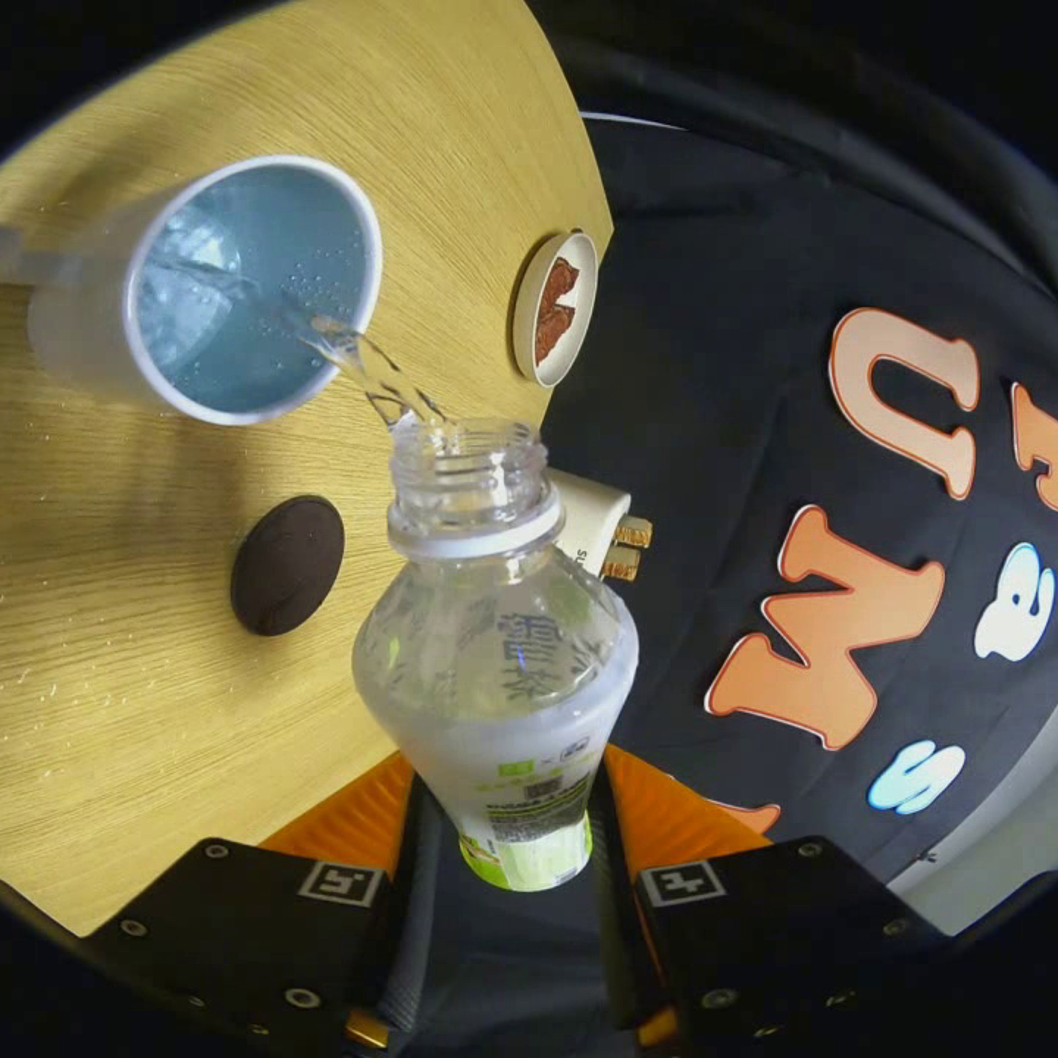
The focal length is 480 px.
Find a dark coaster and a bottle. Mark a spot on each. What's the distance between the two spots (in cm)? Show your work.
Dark coaster: at (287, 563), depth ≈ 28.9 cm
Bottle: at (495, 644), depth ≈ 8.2 cm
Gap in the image plane ≈ 14.8 cm
Depth gap = 28.9 - 8.2 = 20.7 cm
Total distance = √(gap in the image plane² + depth gap²) = √(14.8² + 20.7²) = 25.4 cm
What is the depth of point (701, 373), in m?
0.60
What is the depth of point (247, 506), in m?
0.24
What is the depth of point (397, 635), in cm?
8.6
